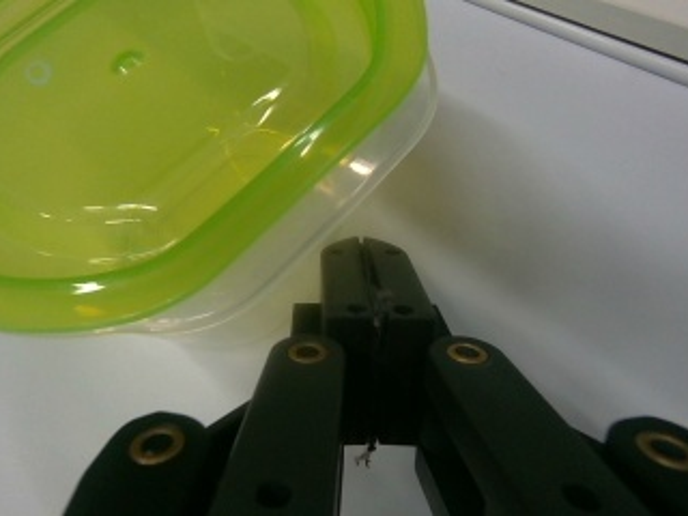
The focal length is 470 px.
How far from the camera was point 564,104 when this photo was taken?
0.139 metres

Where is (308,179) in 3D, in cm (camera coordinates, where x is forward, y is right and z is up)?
(11.5, -0.9, 1.9)

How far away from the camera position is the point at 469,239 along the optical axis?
12.3 cm

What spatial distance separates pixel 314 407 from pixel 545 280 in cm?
7.6

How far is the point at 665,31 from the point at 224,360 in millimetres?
143

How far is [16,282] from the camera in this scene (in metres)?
0.114

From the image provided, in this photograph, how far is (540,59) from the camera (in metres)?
0.147

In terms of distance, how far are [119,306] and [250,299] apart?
3.2 cm

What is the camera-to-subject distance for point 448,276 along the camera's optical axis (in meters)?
0.119

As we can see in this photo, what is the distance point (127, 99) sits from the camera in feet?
0.517

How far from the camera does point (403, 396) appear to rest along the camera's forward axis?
7.9 cm

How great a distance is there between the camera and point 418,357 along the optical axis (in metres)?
0.078

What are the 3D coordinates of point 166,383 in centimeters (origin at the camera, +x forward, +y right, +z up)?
(11.6, -4.5, -3.2)

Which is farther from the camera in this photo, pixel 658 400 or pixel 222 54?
pixel 222 54

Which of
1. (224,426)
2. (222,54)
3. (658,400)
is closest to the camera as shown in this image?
(224,426)

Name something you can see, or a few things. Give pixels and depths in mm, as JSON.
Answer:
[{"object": "lime-green lid", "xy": [138, 151], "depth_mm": 142}]

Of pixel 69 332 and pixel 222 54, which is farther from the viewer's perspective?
pixel 222 54

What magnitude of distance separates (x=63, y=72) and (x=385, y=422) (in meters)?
0.173
